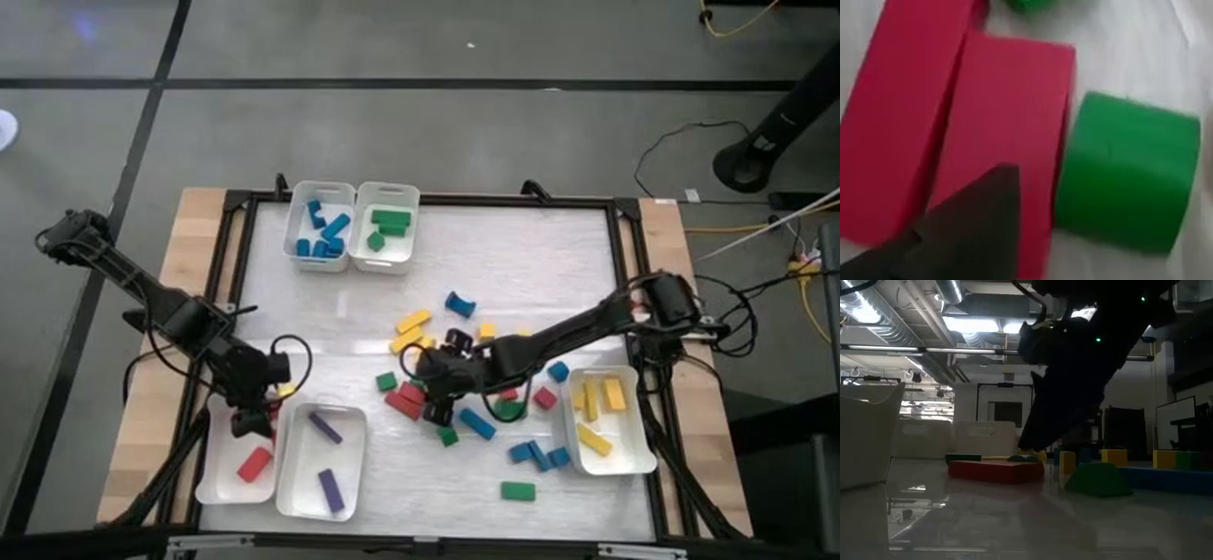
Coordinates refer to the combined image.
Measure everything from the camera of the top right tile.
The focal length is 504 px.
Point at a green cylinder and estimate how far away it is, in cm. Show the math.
Position in the image: (1127, 169)
Edges: (1110, 244), (1144, 104)
Span in the image = sqrt((1144 - 1110)**2 + (244 - 104)**2) = 144 px
Physical span ~ 3.5 cm
Depth = focal length * physical span / span in the image = 504 * 3.5 / 144 = 12.2 cm
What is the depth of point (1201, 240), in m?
0.131
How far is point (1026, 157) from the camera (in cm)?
12.3
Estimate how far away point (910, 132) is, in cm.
12.6
